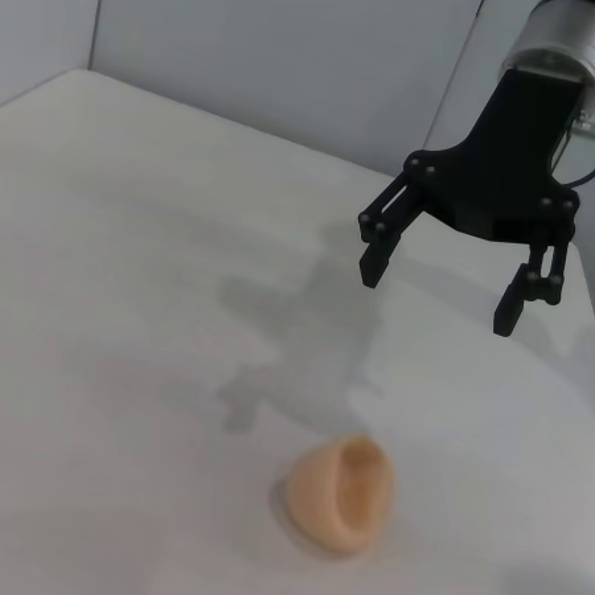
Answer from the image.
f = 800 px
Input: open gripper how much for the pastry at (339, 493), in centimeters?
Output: I'd estimate 5.7 centimeters.
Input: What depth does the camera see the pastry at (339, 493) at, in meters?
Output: Looks like 0.441 meters.
